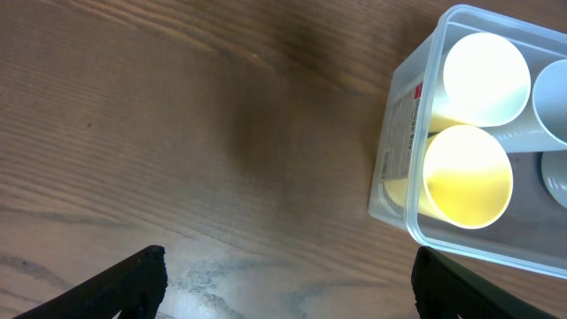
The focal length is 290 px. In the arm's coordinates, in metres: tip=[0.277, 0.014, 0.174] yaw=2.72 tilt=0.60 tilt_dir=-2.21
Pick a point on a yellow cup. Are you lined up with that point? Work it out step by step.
Yellow cup: at (465, 194)
Where the gripper would land if lowered straight down: (255, 217)
Error right in the image ~ 0.173 m
Error up in the image ~ 0.025 m
Image right, in the arm's axes = (cos(yaw), sin(yaw)) = (cos(2.72), sin(2.72)) = (-0.912, 0.409)
Image up, in the arm's axes = (-sin(yaw), cos(yaw)) = (-0.409, -0.912)
Move = error right * image right + error up * image up = 0.173 * (-0.912, 0.409) + 0.025 * (-0.409, -0.912) = (-0.168, 0.048) m
New position = tip + move = (0.277, 0.014) + (-0.168, 0.048) = (0.109, 0.062) m
Distance to move = sqrt((-0.168)**2 + 0.048**2) = 0.175 m
Lined up (within 0.02 m)? 0.175 >= 0.02, so no
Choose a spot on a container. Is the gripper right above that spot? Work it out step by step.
Container: at (520, 243)
Where the gripper would land if lowered straight down: (255, 217)
Error right in the image ~ 0.288 m
Error up in the image ~ -0.026 m
Image right, in the arm's axes = (cos(yaw), sin(yaw)) = (cos(2.72), sin(2.72)) = (-0.912, 0.409)
Image up, in the arm's axes = (-sin(yaw), cos(yaw)) = (-0.409, -0.912)
Move = error right * image right + error up * image up = 0.288 * (-0.912, 0.409) + (-0.026) * (-0.409, -0.912) = (-0.252, 0.142) m
New position = tip + move = (0.277, 0.014) + (-0.252, 0.142) = (0.025, 0.156) m
Distance to move = sqrt((-0.252)**2 + 0.142**2) = 0.289 m
Lined up (within 0.02 m)? 0.289 >= 0.02, so no
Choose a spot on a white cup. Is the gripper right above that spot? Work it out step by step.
White cup: at (483, 85)
Where the gripper would land if lowered straight down: (255, 217)
Error right in the image ~ 0.173 m
Error up in the image ~ 0.111 m
Image right, in the arm's axes = (cos(yaw), sin(yaw)) = (cos(2.72), sin(2.72)) = (-0.912, 0.409)
Image up, in the arm's axes = (-sin(yaw), cos(yaw)) = (-0.409, -0.912)
Move = error right * image right + error up * image up = 0.173 * (-0.912, 0.409) + 0.111 * (-0.409, -0.912) = (-0.203, -0.030) m
New position = tip + move = (0.277, 0.014) + (-0.203, -0.030) = (0.074, -0.016) m
Distance to move = sqrt((-0.203)**2 + (-0.030)**2) = 0.205 m
Lined up (within 0.02 m)? 0.205 >= 0.02, so no
